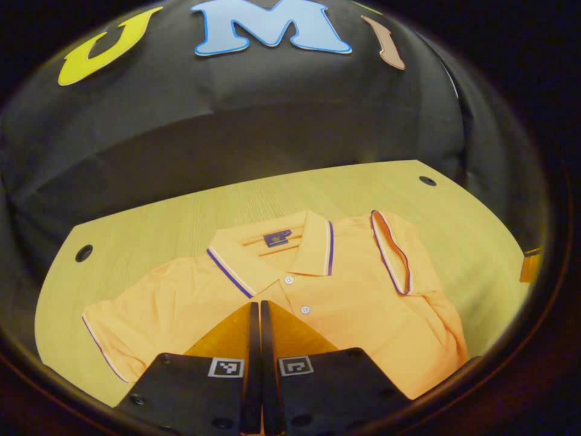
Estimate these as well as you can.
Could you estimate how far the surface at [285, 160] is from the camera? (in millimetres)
462 millimetres
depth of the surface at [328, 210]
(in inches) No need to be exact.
14 inches
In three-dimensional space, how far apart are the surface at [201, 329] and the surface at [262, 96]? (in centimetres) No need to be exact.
47 centimetres
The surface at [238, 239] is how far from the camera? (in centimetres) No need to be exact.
28 centimetres
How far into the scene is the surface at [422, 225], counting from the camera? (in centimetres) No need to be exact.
31 centimetres
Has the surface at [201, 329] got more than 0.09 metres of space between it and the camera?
Yes
